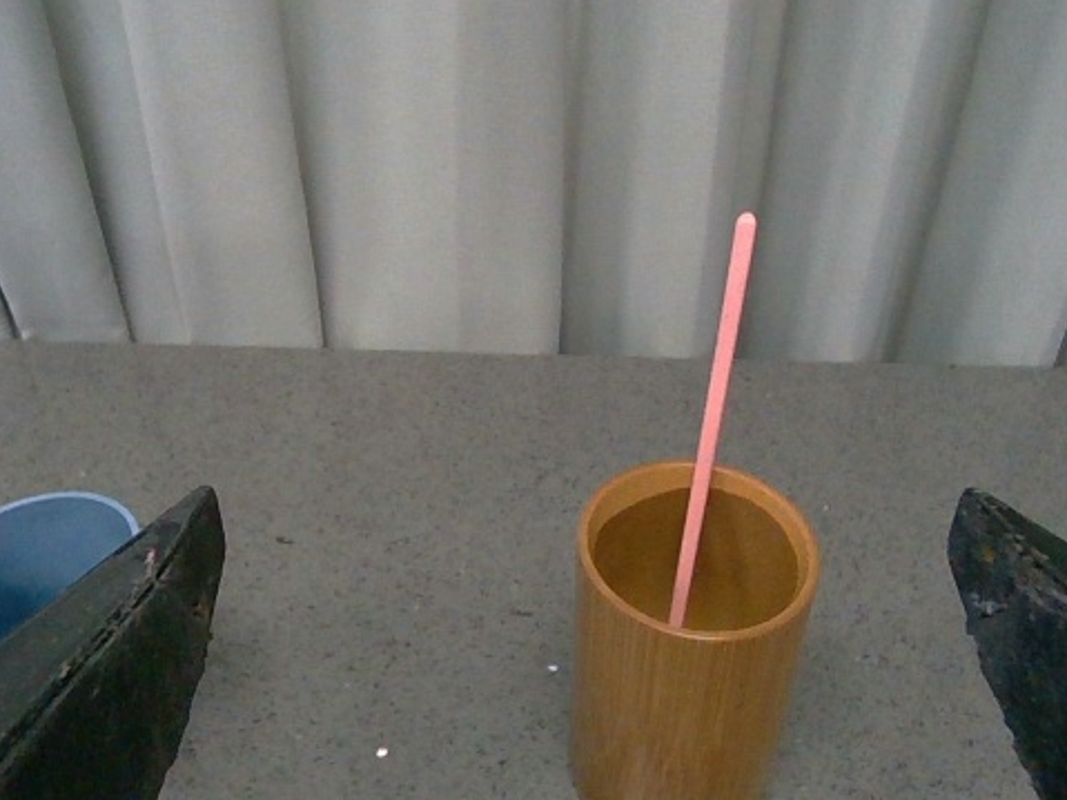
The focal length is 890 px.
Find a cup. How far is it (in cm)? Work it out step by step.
Location: (680, 707)
Opposite edges: (576, 645), (799, 653)
Span in the image = sqrt((799 - 576)^2 + (653 - 645)^2) = 223 px
Actual span: about 7.3 cm
Distance = focal length * actual span / span in the image = 890 * 7.3 / 223 = 29.1 cm
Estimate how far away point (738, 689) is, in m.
0.28
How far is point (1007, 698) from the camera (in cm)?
8.9
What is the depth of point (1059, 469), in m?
0.53
